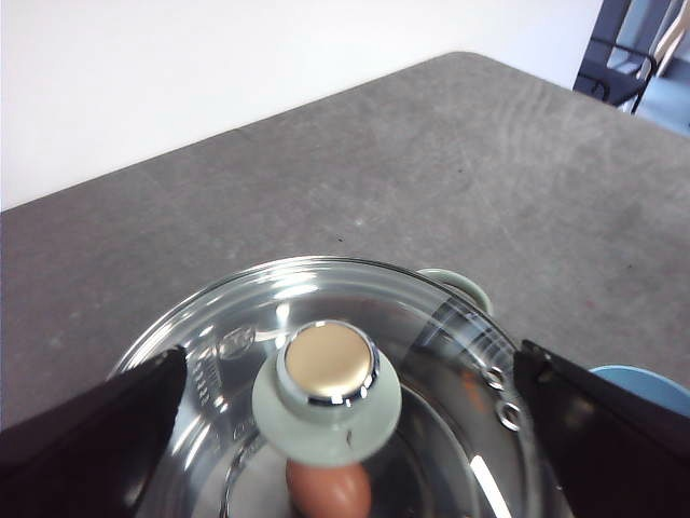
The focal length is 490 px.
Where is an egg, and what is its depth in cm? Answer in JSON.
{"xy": [321, 491], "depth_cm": 27.5}
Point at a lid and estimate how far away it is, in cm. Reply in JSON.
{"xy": [454, 452], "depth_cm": 31.1}
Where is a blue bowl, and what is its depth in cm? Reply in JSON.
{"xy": [658, 389], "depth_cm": 37.5}
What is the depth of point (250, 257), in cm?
53.2
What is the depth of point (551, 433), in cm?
11.5
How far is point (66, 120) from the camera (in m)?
0.57
